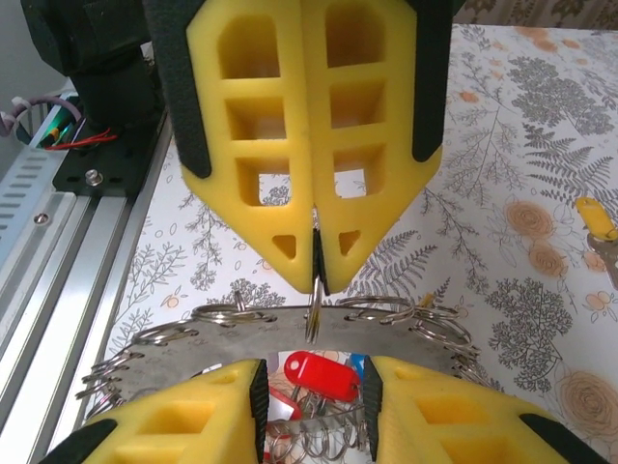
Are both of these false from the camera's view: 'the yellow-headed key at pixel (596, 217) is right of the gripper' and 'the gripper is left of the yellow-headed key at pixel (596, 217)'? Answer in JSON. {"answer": "no"}
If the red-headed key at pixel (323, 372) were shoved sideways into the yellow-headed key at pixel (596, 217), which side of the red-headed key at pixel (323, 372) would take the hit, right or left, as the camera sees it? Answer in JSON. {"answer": "right"}
